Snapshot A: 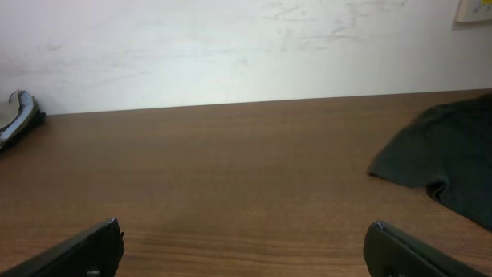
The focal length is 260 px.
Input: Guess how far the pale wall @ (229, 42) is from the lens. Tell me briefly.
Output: 56.3 cm.
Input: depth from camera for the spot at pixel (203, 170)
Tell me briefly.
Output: 41.9 cm, roughly.
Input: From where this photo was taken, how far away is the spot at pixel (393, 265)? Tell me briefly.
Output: The spot at pixel (393, 265) sits about 7.9 cm away.
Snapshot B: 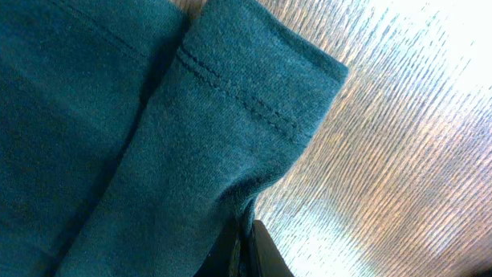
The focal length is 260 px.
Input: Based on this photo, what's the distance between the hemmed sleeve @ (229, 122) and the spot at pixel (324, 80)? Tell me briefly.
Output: They're about 3.8 cm apart.
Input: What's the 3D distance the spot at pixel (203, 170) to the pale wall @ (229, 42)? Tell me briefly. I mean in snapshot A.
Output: Somewhere around 30.0 cm.
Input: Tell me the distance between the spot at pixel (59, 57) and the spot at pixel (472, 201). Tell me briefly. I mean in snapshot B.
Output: Just about 18.9 cm.
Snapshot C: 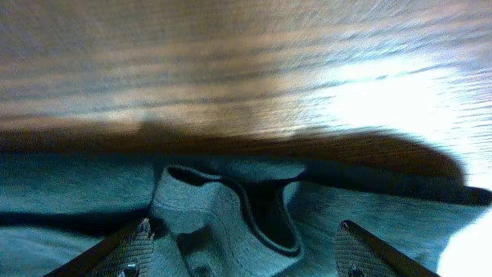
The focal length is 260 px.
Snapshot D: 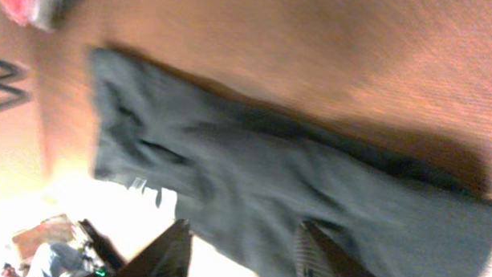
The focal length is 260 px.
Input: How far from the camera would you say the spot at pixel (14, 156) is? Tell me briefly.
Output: Around 76.2 cm.
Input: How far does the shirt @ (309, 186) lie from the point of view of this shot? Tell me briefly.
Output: I'd estimate 20.1 cm.
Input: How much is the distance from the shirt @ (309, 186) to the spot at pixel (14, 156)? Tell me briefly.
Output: About 92.8 cm apart.
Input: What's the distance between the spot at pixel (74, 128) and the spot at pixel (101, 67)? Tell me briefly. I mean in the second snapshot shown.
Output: Best guess: 3.2 cm.
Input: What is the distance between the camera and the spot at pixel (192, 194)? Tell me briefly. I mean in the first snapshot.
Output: About 37.3 cm.
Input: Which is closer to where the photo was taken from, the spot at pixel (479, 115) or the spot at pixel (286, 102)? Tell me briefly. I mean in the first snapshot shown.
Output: The spot at pixel (479, 115) is closest.
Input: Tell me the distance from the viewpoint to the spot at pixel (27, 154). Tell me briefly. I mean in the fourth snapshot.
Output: It's 78.2 cm away.
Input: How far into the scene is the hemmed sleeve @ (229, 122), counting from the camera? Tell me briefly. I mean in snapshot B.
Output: Somewhere near 10.0 cm.
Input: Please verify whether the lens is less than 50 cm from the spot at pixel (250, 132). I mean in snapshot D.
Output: yes
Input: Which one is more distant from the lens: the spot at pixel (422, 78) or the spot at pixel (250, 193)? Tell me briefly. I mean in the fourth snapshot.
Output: Farther: the spot at pixel (250, 193)
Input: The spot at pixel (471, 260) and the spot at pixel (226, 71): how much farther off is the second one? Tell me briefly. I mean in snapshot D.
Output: The spot at pixel (226, 71) is 10.5 cm farther back.
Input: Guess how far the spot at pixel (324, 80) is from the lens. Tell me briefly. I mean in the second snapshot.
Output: Looks like 9.4 cm.
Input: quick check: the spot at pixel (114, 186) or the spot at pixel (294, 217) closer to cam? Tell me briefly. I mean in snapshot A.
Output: The spot at pixel (294, 217) sits closer.
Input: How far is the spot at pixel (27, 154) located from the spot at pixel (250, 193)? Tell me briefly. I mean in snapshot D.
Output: My estimate is 86.6 cm.
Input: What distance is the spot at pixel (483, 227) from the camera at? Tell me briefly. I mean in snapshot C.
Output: I'd say 15.4 cm.
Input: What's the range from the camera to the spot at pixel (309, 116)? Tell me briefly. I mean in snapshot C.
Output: 12.4 cm or so.
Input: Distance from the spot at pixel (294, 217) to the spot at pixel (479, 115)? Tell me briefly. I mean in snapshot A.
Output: They're about 40.0 cm apart.
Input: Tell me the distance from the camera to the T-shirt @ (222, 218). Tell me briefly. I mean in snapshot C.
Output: The camera is 13.2 cm from the T-shirt @ (222, 218).
